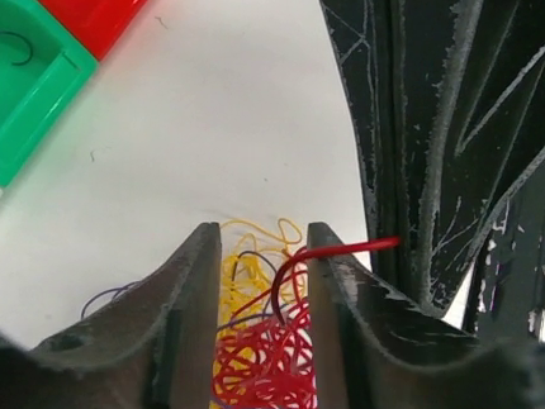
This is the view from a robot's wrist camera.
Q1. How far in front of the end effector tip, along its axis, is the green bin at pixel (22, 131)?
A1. ~0.188 m

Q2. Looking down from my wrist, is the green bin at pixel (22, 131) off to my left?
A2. Yes

